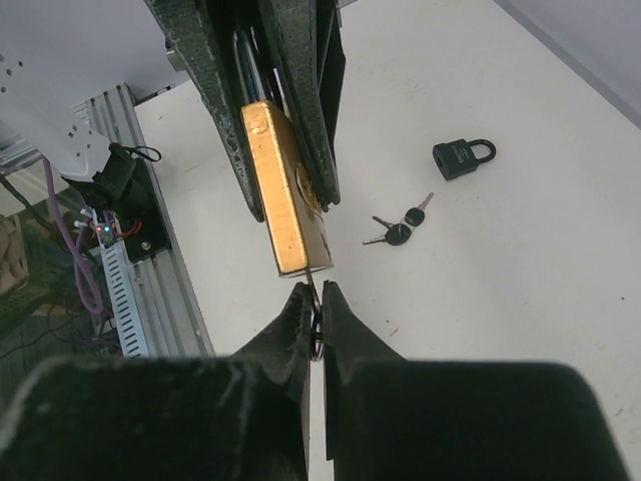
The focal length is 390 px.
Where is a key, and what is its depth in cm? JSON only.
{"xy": [415, 215], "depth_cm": 56.9}
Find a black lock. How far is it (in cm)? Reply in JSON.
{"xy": [455, 157], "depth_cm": 57.5}
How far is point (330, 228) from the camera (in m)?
0.588
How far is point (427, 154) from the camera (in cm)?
61.3
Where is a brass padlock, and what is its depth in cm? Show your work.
Pixel: (290, 204)
Edges: (268, 101), (306, 271)
Apparent size = sqrt((306 - 268)^2 + (271 - 101)^2) = 174 px
True size ≈ 4.9 cm
Depth = focal length * true size / apparent size = 390 * 4.9 / 174 = 11.0 cm
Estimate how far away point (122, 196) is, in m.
0.591
